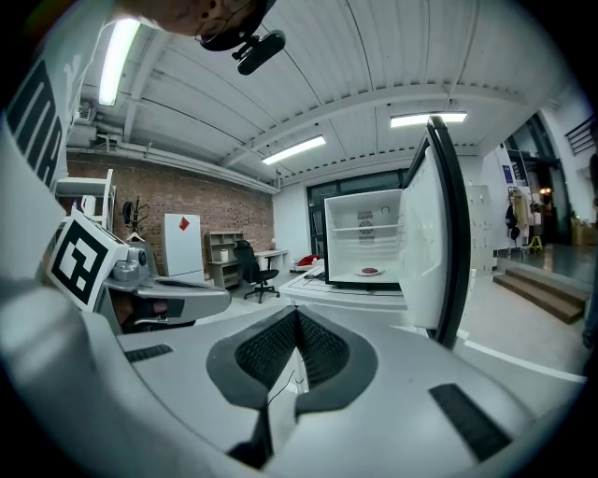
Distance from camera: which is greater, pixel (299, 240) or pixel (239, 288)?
pixel (299, 240)
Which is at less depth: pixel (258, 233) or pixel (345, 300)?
pixel (345, 300)
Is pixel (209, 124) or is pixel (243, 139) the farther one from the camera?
pixel (243, 139)
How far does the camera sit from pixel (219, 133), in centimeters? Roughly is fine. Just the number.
178
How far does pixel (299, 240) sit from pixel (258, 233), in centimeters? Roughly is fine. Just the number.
114
